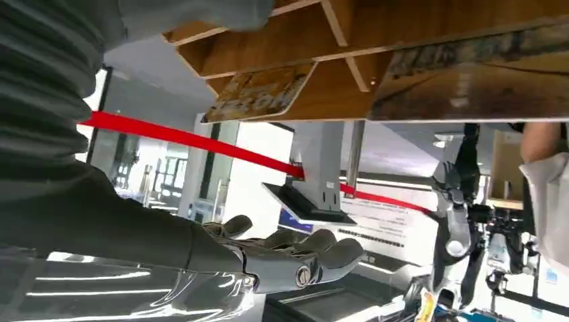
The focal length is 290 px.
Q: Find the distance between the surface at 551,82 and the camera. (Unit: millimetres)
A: 74
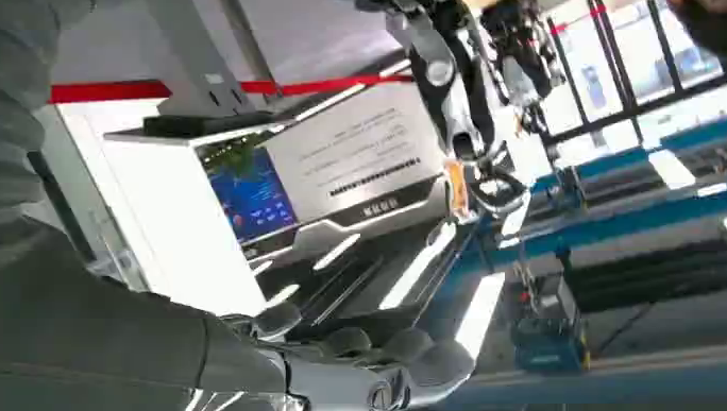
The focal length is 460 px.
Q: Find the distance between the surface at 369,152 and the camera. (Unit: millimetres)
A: 8172
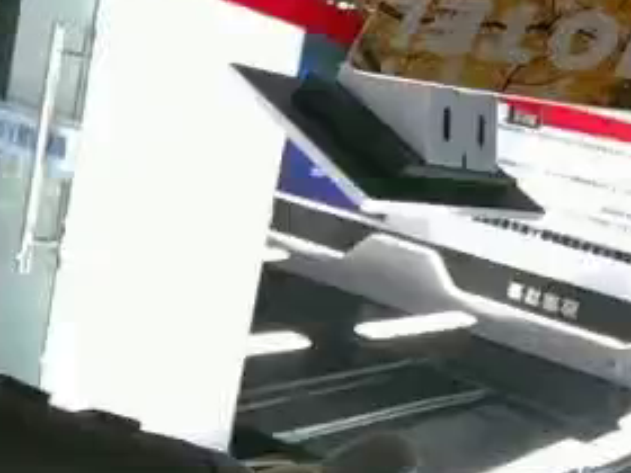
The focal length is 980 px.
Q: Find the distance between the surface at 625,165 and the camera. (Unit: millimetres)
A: 7798
